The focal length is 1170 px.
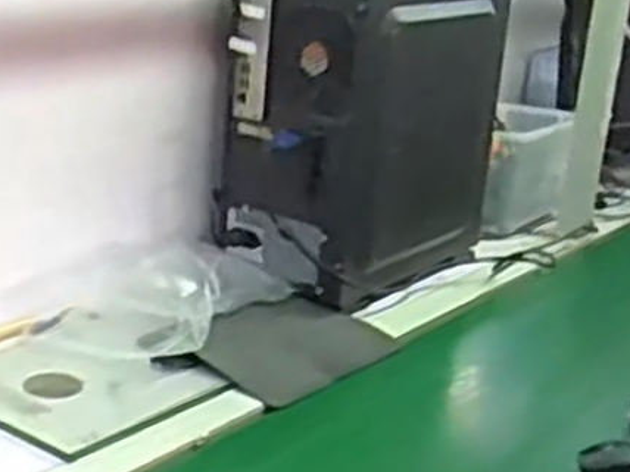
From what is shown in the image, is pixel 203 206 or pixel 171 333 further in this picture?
pixel 203 206

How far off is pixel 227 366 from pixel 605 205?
1.013 metres

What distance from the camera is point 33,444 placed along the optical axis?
3.231 ft

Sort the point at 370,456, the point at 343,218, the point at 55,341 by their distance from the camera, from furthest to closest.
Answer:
the point at 343,218, the point at 55,341, the point at 370,456

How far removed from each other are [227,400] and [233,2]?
476mm

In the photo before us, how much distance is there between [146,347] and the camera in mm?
1190

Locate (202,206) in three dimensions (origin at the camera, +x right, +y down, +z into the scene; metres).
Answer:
(-0.136, -0.036, 1.400)

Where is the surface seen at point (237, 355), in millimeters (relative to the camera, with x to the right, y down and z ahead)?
(-78, 120, 1168)

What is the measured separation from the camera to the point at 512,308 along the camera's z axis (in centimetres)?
165.7

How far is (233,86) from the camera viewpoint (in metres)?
1.361

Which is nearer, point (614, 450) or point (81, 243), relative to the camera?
point (614, 450)

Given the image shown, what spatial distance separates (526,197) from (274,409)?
0.799m

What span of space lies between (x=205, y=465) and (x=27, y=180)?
1.233ft

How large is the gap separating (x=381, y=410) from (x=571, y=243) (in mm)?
690

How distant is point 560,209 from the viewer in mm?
1828

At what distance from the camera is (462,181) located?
1532 mm

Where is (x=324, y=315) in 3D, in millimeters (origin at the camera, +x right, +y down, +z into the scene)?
(10, 88, 1299)

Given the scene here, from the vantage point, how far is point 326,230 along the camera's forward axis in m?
1.311

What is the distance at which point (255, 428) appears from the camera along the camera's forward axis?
1097 millimetres

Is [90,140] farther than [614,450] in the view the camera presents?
Yes

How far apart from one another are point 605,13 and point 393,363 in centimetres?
67.2

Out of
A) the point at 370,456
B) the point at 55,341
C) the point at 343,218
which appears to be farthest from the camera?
the point at 343,218

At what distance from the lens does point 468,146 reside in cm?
149.3
